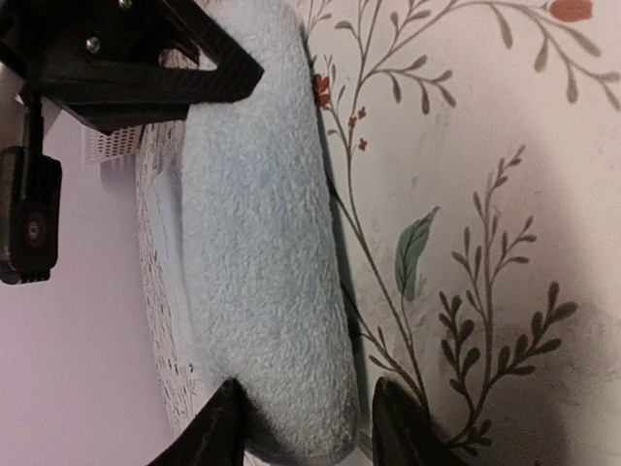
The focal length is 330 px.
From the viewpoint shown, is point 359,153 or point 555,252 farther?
point 359,153

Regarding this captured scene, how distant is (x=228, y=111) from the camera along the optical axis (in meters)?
0.11

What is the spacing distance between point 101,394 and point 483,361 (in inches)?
22.93

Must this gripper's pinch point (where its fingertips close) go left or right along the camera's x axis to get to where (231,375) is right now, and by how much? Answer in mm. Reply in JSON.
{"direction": "left", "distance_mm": 23}

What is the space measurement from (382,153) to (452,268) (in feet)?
0.13

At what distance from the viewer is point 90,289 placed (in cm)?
48.8

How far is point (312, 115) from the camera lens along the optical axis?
0.375ft

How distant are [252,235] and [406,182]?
0.150ft

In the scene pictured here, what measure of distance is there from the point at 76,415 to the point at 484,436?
1.940ft

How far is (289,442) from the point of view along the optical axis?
0.287 ft

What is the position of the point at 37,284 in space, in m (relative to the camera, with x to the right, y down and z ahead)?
(-0.465, 0.098, 0.433)

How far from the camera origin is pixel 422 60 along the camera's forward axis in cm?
8.0

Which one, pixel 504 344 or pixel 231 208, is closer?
pixel 504 344

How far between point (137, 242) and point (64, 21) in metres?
0.54

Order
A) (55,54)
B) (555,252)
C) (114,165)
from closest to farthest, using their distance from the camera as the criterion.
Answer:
(555,252), (55,54), (114,165)

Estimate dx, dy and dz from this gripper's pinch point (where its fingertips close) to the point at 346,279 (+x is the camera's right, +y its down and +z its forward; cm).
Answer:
(1.3, -3.5, 1.5)

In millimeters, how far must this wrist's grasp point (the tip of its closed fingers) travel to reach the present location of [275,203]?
60

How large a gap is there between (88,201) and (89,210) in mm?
19

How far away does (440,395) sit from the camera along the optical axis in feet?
0.26

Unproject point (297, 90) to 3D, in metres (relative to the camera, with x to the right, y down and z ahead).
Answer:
(-0.004, -0.050, 0.113)

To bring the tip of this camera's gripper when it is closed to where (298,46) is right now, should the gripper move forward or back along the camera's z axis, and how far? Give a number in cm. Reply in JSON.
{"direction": "forward", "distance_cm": 2.5}

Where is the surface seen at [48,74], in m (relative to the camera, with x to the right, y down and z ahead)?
(-0.095, -0.057, 0.087)

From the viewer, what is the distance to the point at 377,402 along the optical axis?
0.292 ft

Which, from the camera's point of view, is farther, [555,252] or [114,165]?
[114,165]

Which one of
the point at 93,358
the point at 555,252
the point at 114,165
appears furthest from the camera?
the point at 114,165

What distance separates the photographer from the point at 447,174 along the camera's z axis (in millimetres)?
78

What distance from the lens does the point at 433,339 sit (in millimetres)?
81
